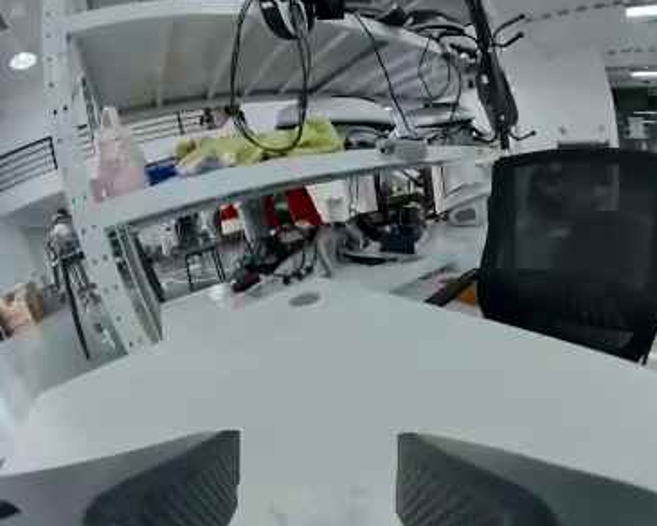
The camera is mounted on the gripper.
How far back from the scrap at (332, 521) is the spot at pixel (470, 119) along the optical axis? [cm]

108 cm.

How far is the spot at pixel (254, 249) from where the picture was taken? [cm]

It's roughly 109 cm from the lens.

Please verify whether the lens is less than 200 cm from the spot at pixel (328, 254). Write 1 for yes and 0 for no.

1

